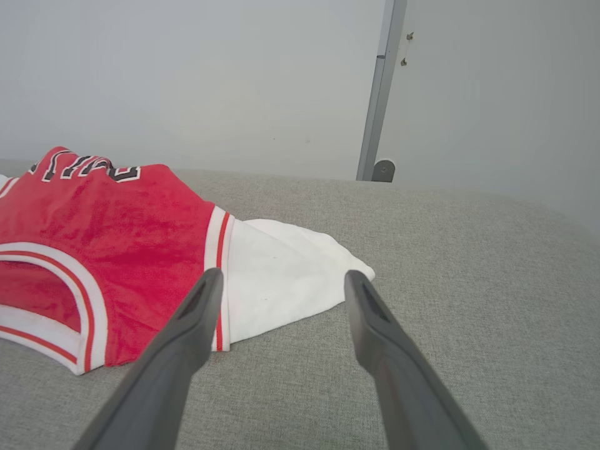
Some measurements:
Q1. With point (279, 204) as zero, what's the depth of point (400, 18)?
A) 15.0 cm B) 3.9 cm C) 6.1 cm D) 9.6 cm
A1. A)

Q2. Quick one: depth of point (555, 233)?
A) 56.8 cm B) 34.1 cm C) 20.4 cm
A2. B)

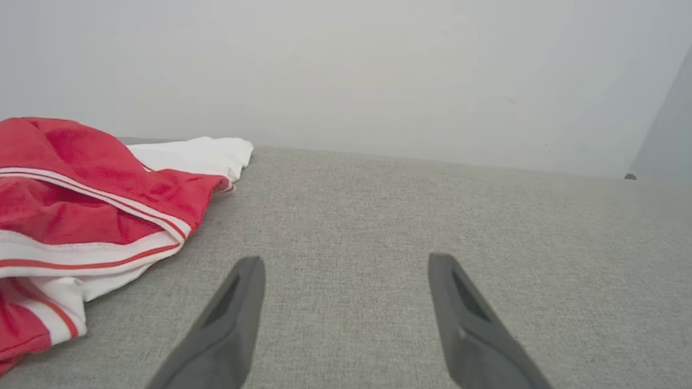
Q3. With point (149, 280) as zero, what's the depth of point (382, 5)?
A) 192.9 cm B) 31.2 cm C) 57.3 cm D) 105.1 cm
A3. B)

Q4. Quick one: depth of point (675, 245)?
A) 13.2 cm B) 20.0 cm C) 30.3 cm D) 45.9 cm
A4. C)

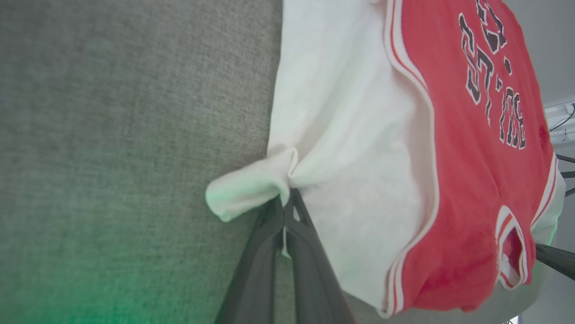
Q5. Quick one: depth of point (188, 56)?
A) 7.5 cm B) 13.9 cm
A5. A)

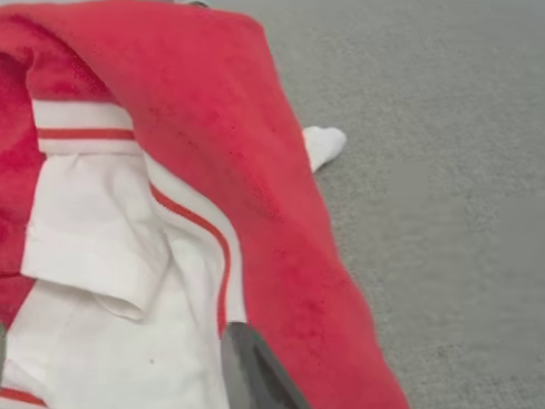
Q6. Quick one: depth of point (425, 172)?
A) 11.6 cm B) 18.0 cm C) 28.0 cm D) 43.6 cm
A6. C)

